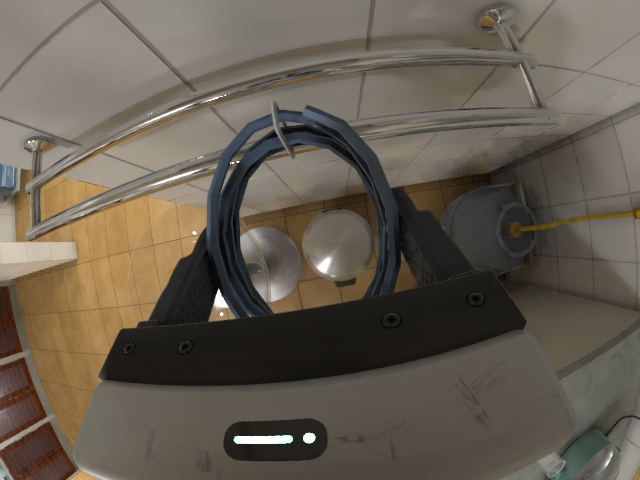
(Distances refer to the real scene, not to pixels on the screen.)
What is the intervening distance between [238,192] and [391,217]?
0.293 feet

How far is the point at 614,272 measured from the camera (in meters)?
0.53

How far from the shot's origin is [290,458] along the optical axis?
0.119ft

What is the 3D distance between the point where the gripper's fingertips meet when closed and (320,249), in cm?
79.1

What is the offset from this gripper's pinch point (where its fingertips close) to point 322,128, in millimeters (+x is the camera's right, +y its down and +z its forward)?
(10, -43, -25)

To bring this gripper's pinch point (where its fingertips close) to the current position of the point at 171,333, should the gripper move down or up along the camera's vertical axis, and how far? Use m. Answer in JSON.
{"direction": "down", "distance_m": 0.035}

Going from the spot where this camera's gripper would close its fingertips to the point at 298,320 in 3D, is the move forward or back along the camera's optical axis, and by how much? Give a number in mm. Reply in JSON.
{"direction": "back", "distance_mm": 88}

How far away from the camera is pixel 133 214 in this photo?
4.592 ft

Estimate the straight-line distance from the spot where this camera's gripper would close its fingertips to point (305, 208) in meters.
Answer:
1.19

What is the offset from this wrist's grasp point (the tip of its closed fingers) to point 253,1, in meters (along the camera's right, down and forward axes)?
(-0.044, -0.180, 0.012)

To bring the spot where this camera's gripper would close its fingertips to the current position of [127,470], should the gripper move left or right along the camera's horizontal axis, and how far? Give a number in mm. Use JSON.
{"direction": "left", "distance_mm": 29}

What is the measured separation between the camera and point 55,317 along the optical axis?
1.46m

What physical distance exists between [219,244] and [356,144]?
3.21 inches

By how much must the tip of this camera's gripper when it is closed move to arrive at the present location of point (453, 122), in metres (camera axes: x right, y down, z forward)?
(0.112, -0.080, 0.035)

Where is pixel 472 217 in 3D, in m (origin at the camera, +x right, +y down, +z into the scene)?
(0.553, -0.082, 0.920)

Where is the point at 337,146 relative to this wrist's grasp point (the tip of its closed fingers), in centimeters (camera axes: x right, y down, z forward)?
(1.8, -3.7, -1.7)

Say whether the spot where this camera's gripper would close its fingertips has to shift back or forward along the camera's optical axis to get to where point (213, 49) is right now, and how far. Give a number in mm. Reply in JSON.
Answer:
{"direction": "forward", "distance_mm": 60}

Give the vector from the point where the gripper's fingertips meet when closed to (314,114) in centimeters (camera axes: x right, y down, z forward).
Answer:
(0.7, -4.5, -3.6)

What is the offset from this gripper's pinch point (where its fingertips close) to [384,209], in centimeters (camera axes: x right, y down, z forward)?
(3.9, -0.4, -2.7)

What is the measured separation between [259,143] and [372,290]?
0.323 ft
